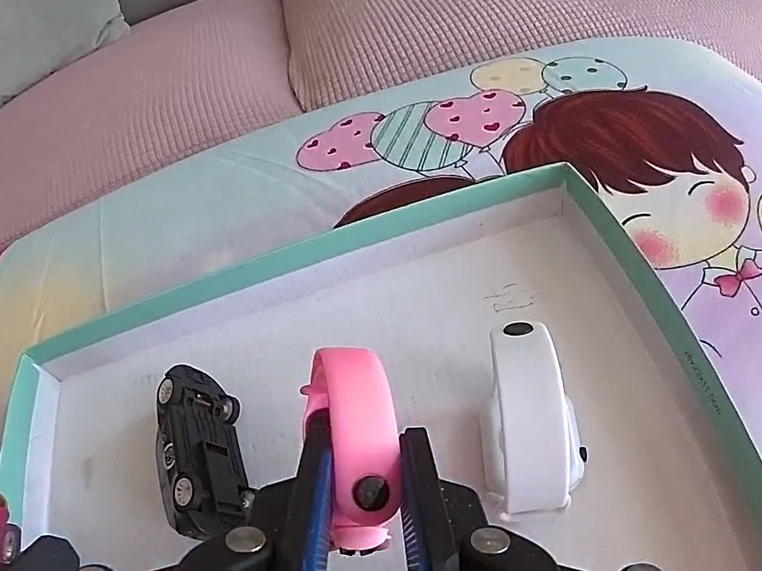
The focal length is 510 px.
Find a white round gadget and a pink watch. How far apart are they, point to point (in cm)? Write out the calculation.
White round gadget: at (528, 424), depth ≈ 13.9 cm
Pink watch: at (348, 383), depth ≈ 12.0 cm
Difference across the image ≈ 5.3 cm
Depth difference = 13.9 - 12.0 = 1.9 cm
Total distance = sqrt(difference across the image^2 + depth difference^2) = sqrt(5.3^2 + 1.9^2) = 5.6 cm
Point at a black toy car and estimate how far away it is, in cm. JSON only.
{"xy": [200, 466], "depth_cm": 17.0}
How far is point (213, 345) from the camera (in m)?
0.238
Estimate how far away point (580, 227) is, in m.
0.215
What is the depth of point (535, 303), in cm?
20.8
